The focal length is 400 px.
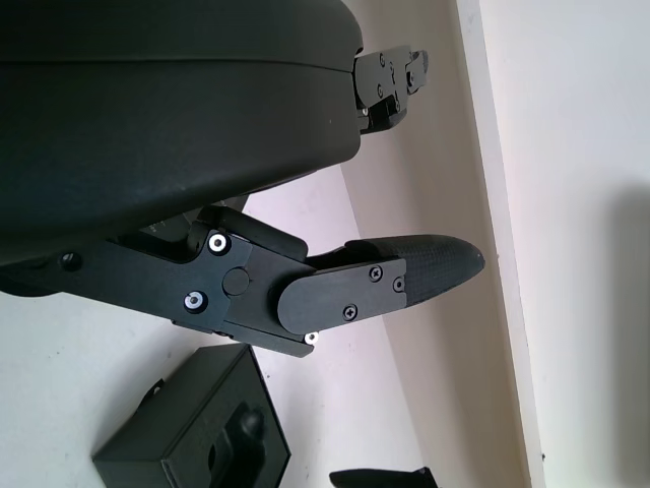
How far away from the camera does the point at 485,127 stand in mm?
399

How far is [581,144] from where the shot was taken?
428 mm

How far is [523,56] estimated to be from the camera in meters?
0.402

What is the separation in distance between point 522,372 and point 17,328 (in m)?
0.558

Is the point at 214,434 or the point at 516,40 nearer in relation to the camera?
the point at 214,434

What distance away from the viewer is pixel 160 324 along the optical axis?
0.212 meters

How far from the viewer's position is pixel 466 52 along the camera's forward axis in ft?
1.209

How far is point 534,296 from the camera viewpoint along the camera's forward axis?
519 mm

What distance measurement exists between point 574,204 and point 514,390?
0.269 meters

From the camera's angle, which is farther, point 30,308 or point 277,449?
point 277,449

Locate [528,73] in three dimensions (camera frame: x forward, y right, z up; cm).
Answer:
(40.8, 21.1, 17.3)

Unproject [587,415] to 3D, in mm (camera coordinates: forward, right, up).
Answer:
(584, 389, -258)

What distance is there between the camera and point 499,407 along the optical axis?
581mm

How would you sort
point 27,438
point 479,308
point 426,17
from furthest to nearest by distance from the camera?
point 479,308, point 426,17, point 27,438

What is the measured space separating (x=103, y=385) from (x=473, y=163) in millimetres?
385

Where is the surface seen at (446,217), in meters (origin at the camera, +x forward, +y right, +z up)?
(0.461, 0.141, 0.027)

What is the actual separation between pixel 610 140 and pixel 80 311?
1.641 feet

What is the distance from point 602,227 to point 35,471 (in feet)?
1.788

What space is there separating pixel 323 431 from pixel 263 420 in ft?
0.580

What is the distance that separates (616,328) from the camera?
513 mm

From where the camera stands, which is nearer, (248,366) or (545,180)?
(248,366)

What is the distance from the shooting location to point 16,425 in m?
0.142

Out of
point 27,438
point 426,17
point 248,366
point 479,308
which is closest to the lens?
point 27,438
